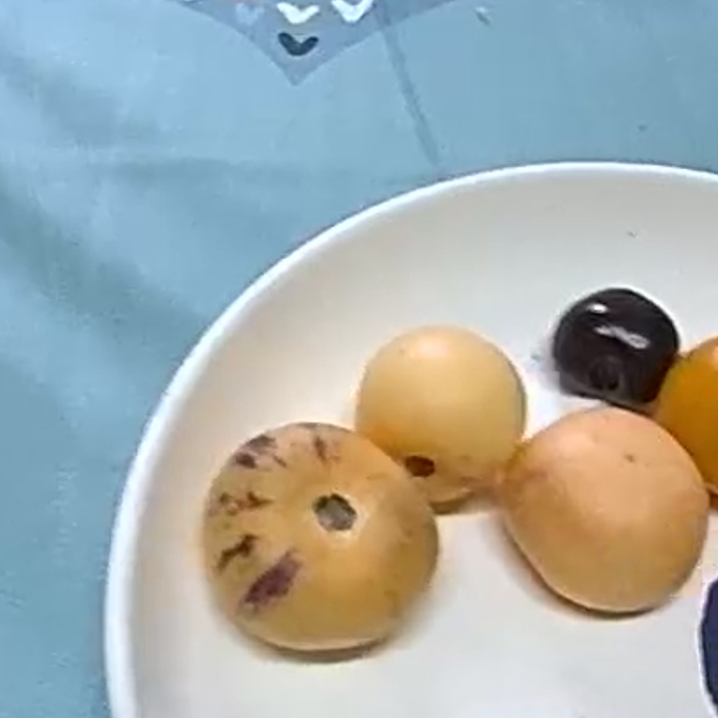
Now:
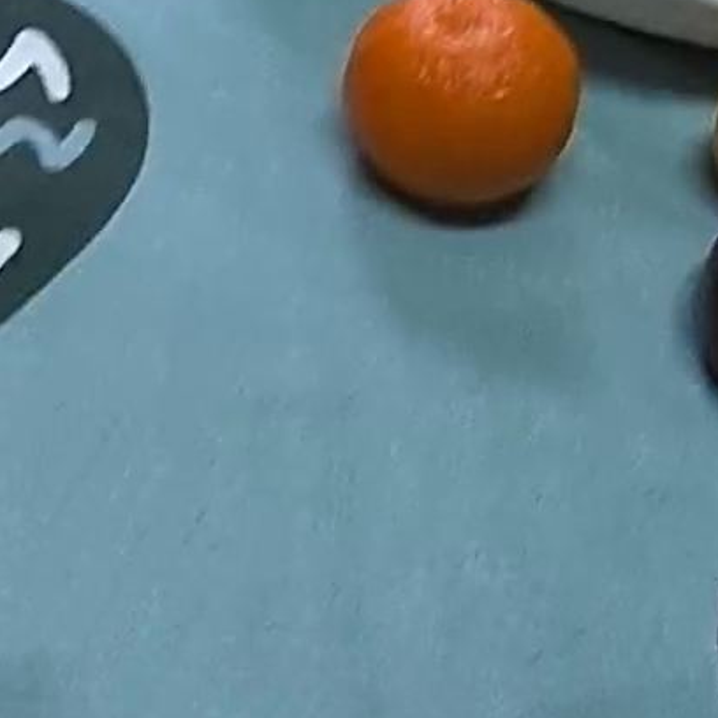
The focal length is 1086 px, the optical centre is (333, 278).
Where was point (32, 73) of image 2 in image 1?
out of view
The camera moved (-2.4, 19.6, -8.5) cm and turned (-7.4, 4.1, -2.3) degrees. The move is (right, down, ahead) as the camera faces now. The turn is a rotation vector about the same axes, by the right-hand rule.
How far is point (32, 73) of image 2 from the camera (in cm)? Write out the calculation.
Match in image 1: out of view, so can't triangulate
Depth by eye ≈ 21.5 cm
